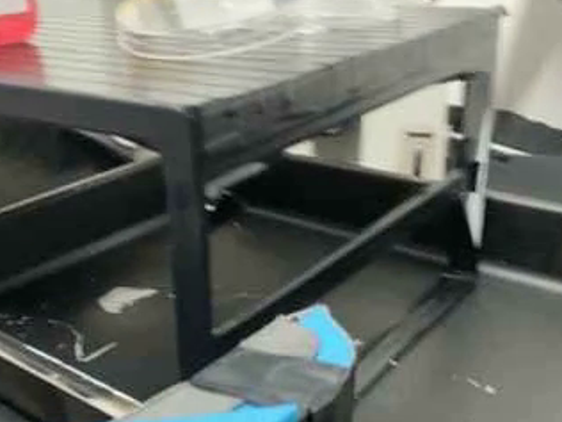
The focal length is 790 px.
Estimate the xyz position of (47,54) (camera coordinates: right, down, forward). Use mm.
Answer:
(-95, -64, 321)

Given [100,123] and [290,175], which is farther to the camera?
[290,175]

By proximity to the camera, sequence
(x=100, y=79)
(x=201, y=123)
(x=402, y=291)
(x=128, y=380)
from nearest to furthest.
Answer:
(x=201, y=123) → (x=100, y=79) → (x=128, y=380) → (x=402, y=291)

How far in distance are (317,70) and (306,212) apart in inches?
11.05

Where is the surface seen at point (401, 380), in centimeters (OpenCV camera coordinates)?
(5.4, 7.7, 36.2)

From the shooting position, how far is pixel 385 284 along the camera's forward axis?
0.450 meters

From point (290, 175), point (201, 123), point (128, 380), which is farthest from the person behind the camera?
point (290, 175)

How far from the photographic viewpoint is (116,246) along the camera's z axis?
0.502 m

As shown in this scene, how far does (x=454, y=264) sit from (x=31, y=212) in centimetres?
24.5

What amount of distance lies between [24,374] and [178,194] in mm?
129

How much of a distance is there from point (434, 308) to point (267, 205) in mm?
177

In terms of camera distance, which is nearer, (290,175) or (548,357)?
(548,357)

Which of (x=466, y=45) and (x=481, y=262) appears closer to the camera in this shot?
(x=466, y=45)

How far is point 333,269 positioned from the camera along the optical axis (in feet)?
1.034

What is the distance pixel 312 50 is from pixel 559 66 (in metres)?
0.535

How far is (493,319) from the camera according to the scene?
16.25 inches

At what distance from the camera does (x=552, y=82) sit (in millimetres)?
774

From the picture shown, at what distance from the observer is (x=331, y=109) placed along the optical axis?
0.279m

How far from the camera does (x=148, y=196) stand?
528 mm

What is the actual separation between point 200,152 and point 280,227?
12.47 inches

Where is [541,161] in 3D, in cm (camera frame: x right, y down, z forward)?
(20.3, -3.8, 65.1)

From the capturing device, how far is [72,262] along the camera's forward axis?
18.79 inches

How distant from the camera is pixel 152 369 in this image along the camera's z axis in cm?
36.8
